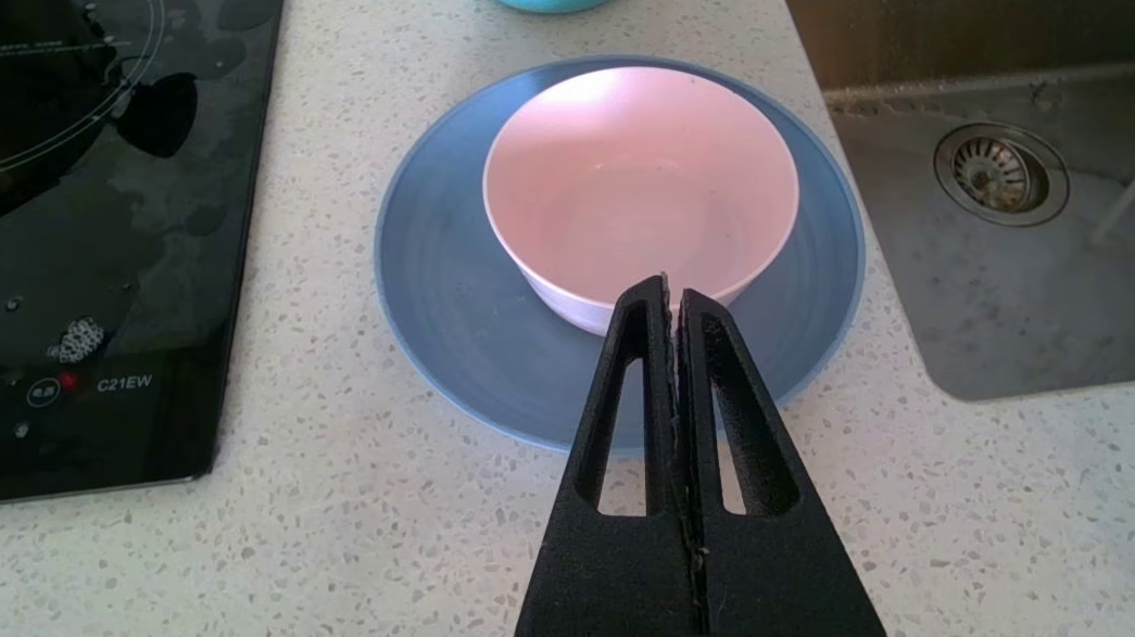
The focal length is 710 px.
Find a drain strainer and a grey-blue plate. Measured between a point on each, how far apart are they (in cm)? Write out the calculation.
Drain strainer: pixel (1003, 173), depth ≈ 59.8 cm
Grey-blue plate: pixel (491, 346), depth ≈ 26.2 cm
Offset in the image plane ≈ 41.1 cm
Depth offset = 59.8 - 26.2 = 33.6 cm
Total distance = sqrt(offset in the image plane^2 + depth offset^2) = sqrt(41.1^2 + 33.6^2) = 53.1 cm
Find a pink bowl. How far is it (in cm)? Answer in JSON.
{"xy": [641, 173], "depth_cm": 30.8}
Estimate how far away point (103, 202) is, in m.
0.295
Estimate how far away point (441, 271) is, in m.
0.273
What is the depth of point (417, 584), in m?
0.234
